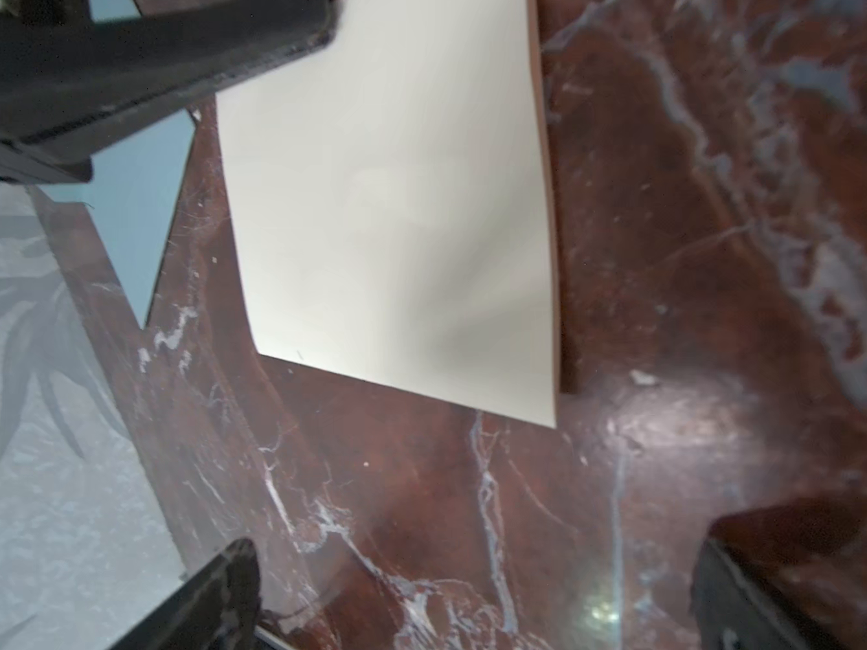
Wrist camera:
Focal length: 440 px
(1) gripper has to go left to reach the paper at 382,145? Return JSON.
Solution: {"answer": true}
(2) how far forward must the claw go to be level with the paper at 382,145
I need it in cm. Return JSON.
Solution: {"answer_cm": 6.6}
